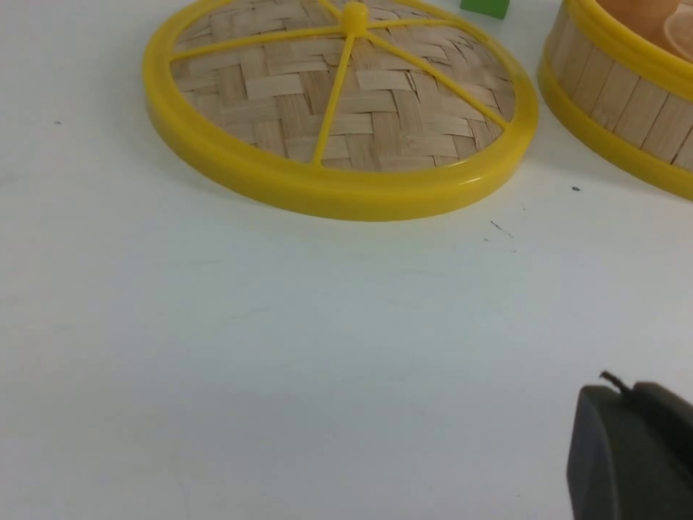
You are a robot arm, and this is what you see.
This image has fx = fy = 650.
<question>Tell me how far into the scene the spot at pixel (286, 128) sits, measured from the camera. [inches] Just the number.</question>
<answer>12.0</answer>
<question>Can you tell me which is farther away, the spot at pixel (94, 495) or the spot at pixel (554, 449)?</question>
<answer>spot at pixel (554, 449)</answer>
<question>What depth does the camera see the spot at pixel (126, 367) at in inches? Just the number.</question>
<answer>9.2</answer>
